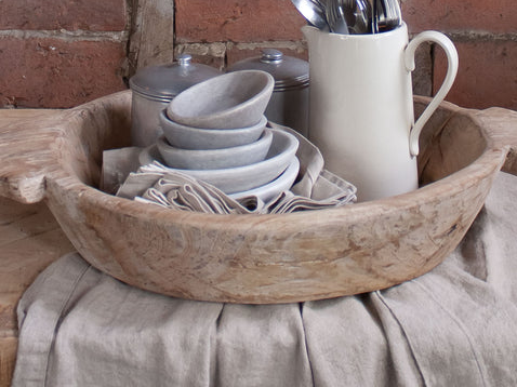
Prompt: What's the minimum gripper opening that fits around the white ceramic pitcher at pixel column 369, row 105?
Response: Approx. 19.5 cm.

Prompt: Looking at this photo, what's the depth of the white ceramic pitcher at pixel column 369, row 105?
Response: Approx. 143.9 cm.

